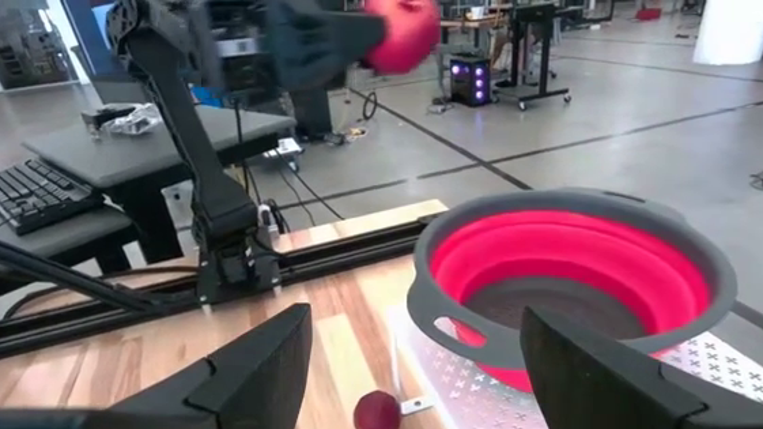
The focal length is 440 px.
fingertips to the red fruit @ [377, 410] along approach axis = 24.6 cm
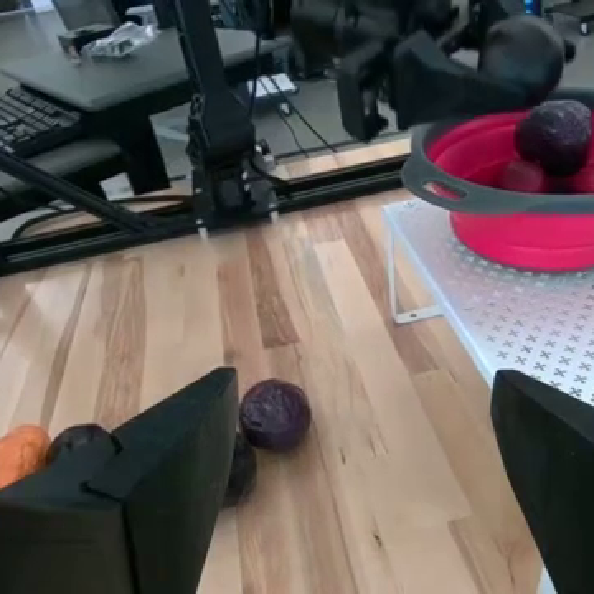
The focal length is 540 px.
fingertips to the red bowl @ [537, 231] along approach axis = 24.4 cm
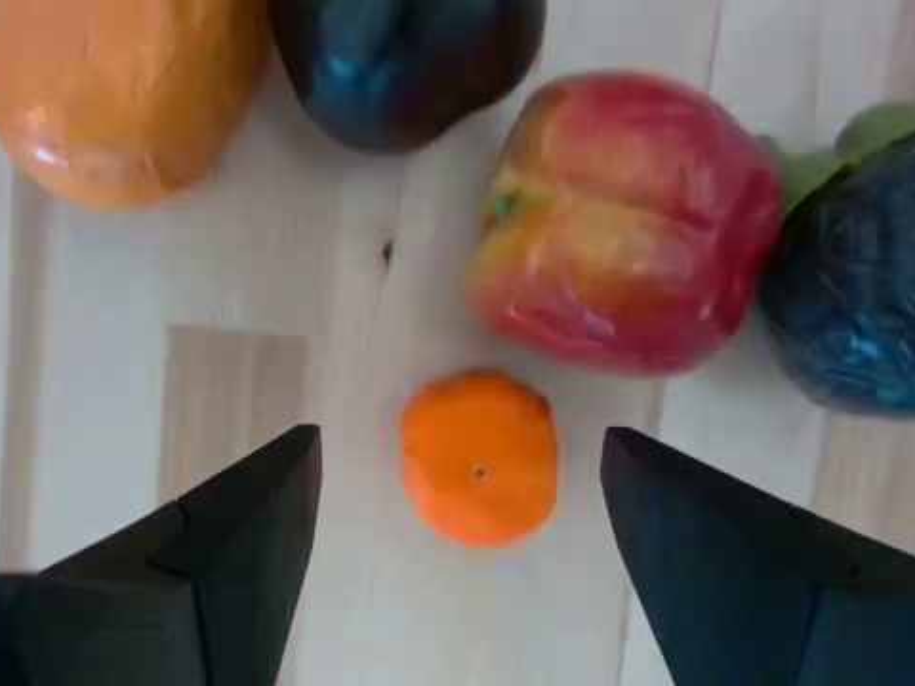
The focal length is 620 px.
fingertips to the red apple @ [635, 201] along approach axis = 1.7 cm
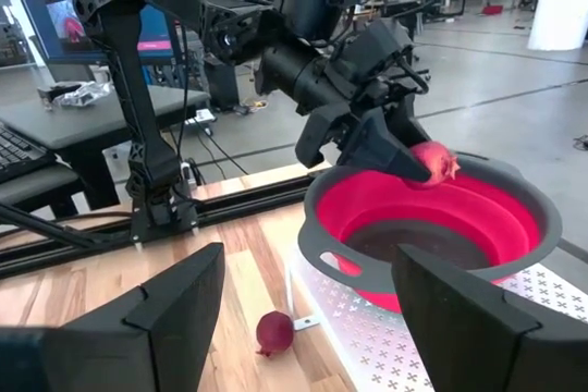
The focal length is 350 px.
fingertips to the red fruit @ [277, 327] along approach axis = 24.7 cm
